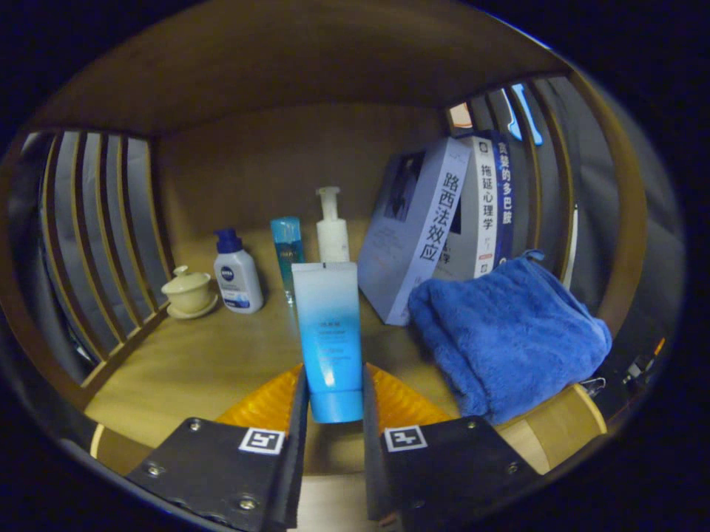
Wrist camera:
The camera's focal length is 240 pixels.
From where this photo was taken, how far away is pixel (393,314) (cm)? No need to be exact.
~26 cm.
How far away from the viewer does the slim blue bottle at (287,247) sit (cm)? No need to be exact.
~31 cm.
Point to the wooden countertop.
(205,362)
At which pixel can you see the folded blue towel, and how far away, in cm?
(508,336), 14 cm
